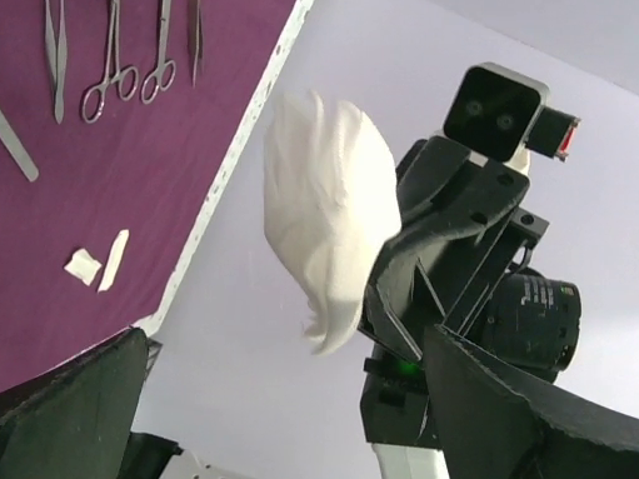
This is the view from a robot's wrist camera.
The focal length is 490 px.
So how far away from us is the gauze at (x=329, y=214) in this picture? -> The camera is 12.5 centimetres from the gauze at (x=329, y=214).
What's the camera's distance to the point at (x=375, y=64)? -> About 84.4 centimetres from the camera.
What's the depth of the point at (x=316, y=262) in this frame? -> The depth is 13.0 centimetres.
Estimate, in the real 3D scene, the distance from the gauze at (x=329, y=214) to the point at (x=316, y=262). -> About 1.4 centimetres apart.
How far is it from the point at (x=407, y=338) over to the point at (x=375, y=64)? -> Straight line: 73.5 centimetres.
The point at (x=407, y=186) is how far from the camera? -> Maybe 21.7 centimetres.
The point at (x=610, y=61) further away than the point at (x=407, y=338)? -> yes
The point at (x=425, y=312) closer than 50 centimetres to the lens? -> yes
